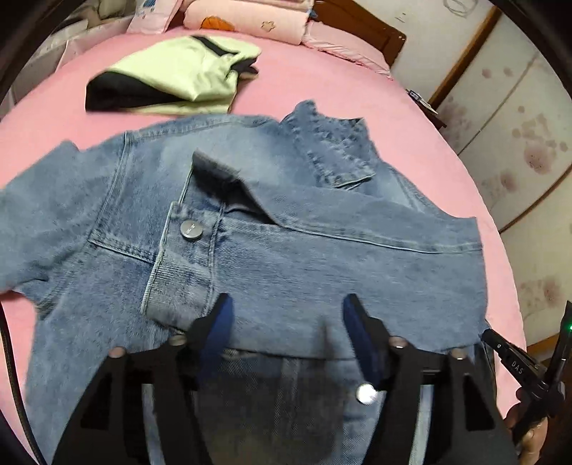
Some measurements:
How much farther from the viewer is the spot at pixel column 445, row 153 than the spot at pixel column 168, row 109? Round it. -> Roughly 35cm.
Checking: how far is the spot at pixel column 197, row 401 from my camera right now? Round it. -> Maybe 11cm.
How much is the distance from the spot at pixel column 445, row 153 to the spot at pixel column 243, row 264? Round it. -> Around 81cm, point to point.
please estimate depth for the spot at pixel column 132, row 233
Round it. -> It's about 14cm away.
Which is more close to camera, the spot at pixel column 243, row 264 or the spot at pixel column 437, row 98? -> The spot at pixel column 243, row 264 is nearer the lens.
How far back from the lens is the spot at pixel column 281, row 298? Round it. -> I'd estimate 16cm.
